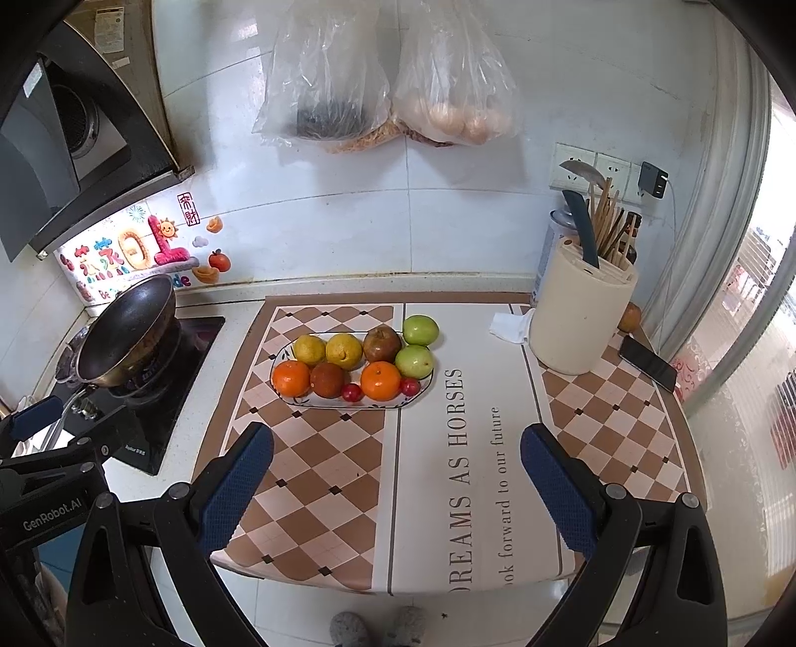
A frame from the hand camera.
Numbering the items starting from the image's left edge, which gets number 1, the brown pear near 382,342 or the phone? the brown pear
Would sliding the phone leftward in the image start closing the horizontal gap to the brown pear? yes
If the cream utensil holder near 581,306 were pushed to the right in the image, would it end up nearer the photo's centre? no
